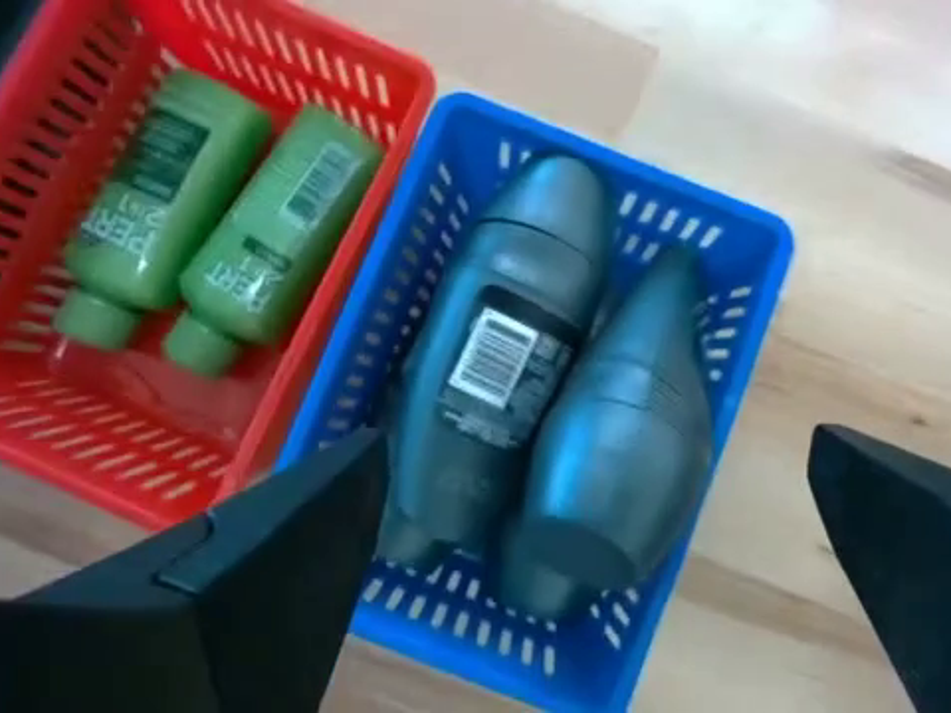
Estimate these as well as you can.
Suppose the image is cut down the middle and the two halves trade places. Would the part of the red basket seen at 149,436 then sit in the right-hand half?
Yes
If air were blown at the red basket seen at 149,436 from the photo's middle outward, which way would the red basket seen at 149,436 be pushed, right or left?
Left
